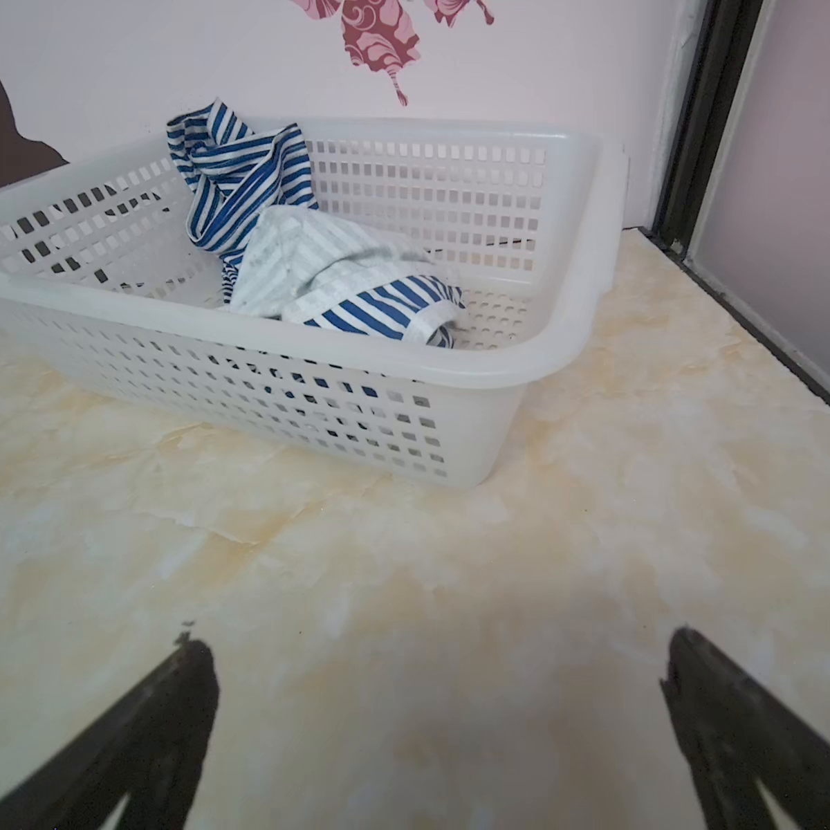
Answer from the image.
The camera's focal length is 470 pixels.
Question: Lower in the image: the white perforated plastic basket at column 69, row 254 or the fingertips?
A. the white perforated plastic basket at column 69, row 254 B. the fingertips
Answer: B.

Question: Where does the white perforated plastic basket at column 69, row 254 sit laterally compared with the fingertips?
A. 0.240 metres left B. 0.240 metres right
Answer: A.

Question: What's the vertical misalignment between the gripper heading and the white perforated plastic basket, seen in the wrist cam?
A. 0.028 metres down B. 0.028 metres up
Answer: B.

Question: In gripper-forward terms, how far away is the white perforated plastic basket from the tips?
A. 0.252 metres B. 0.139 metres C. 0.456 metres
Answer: A.

